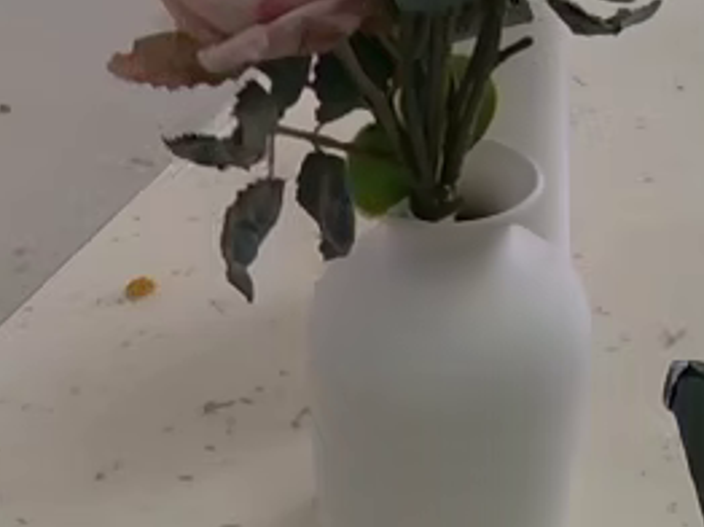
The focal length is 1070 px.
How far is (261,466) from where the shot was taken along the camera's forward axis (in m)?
0.38

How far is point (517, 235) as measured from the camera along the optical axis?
0.881 feet

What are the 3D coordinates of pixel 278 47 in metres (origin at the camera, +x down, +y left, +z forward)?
(-0.036, 0.013, 0.182)

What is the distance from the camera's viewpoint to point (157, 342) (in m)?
0.44

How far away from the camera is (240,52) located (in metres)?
0.18

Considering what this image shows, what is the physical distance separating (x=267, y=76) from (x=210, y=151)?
0.02m

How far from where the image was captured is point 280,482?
1.216ft

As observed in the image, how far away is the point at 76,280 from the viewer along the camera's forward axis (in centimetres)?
47.8

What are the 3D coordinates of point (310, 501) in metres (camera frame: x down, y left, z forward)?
(0.082, 0.015, 0.363)

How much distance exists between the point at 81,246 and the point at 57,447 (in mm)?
139

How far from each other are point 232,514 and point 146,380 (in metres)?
0.08

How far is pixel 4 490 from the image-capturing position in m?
0.37

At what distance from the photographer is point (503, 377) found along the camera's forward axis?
26.7cm

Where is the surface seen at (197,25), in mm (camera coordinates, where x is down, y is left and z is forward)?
(-41, 27, 182)

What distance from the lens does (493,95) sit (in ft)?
0.82
